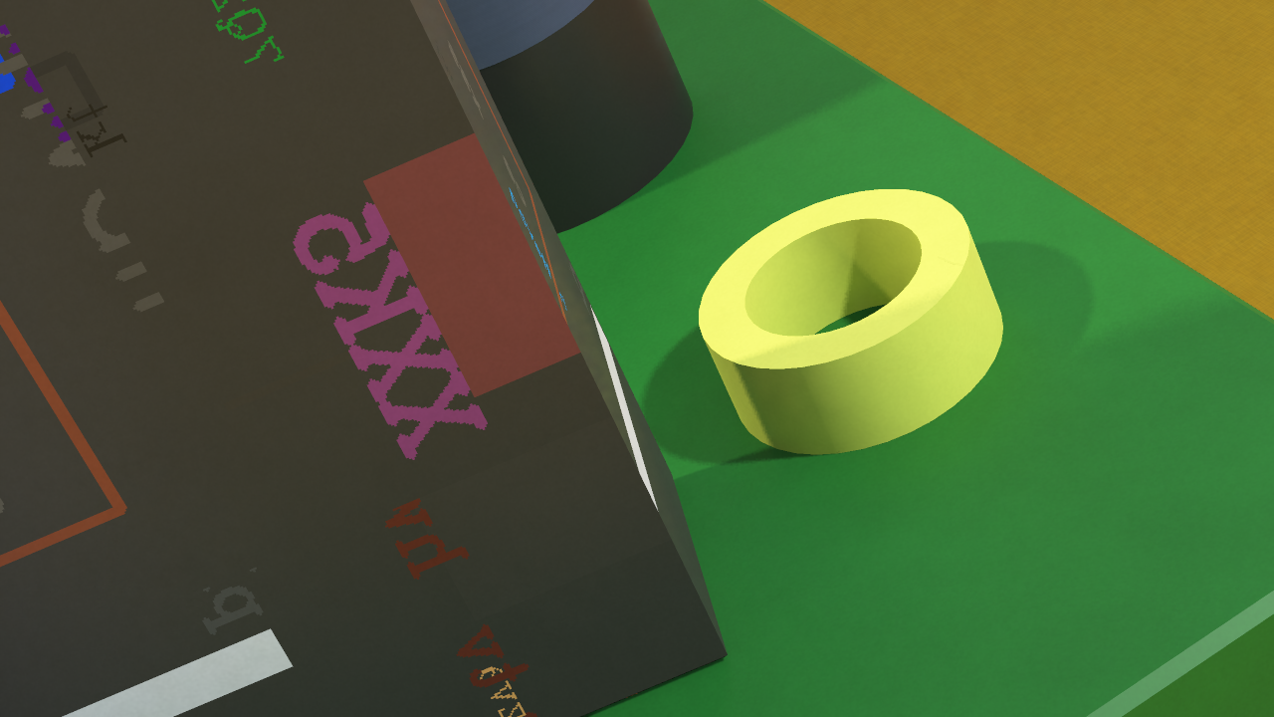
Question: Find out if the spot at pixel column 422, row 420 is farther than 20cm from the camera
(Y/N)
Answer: Y

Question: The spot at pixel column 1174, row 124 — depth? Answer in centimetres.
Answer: The spot at pixel column 1174, row 124 lies at roughly 190.0cm from the camera.

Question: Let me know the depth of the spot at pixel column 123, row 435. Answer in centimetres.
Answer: The range from the camera to the spot at pixel column 123, row 435 is 43.6cm.

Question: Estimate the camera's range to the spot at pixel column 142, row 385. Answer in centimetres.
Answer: The spot at pixel column 142, row 385 lies at roughly 43.2cm from the camera.

